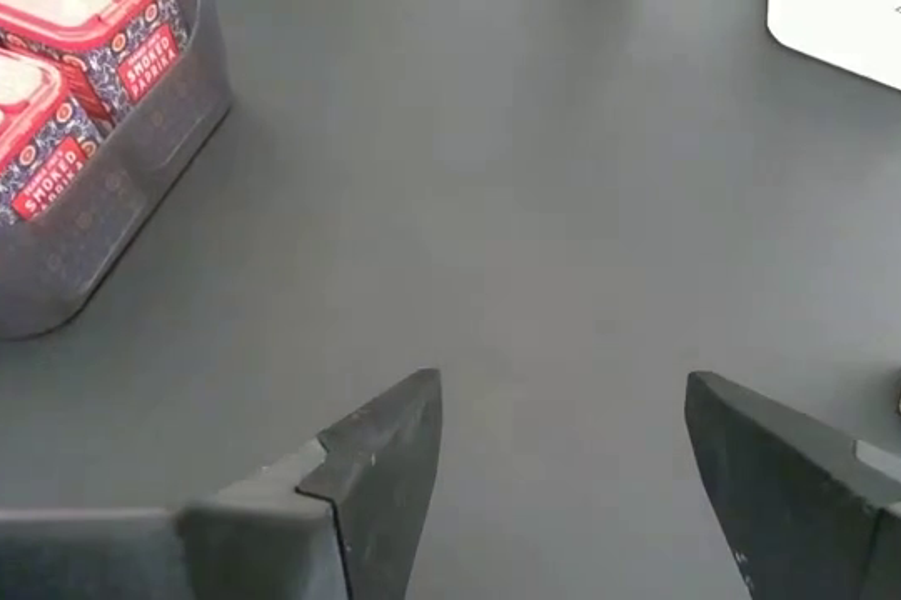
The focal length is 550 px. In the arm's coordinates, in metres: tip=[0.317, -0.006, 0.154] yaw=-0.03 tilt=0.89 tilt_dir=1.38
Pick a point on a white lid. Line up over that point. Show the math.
White lid: pixel (9, 75)
Where the gripper would land: (470, 513)
Offset right in the image ≈ -0.186 m
Offset up in the image ≈ 0.130 m
Image right, in the arm's axes = (cos(yaw), sin(yaw)) = (cos(-0.03), sin(-0.03)) = (1.000, -0.030)
Image up, in the arm's axes = (-sin(yaw), cos(yaw)) = (0.030, 1.000)
Move = offset right * image right + offset up * image up = -0.186 * (1.000, -0.030) + 0.130 * (0.030, 1.000) = (-0.182, 0.136) m
Target = tip + move = (0.317, -0.006) + (-0.182, 0.136) = (0.135, 0.130) m
Distance to move = sqrt((-0.182)^2 + 0.136^2) = 0.227 m
Lined up already (within 0.02 m)? 0.227 >= 0.02, so no
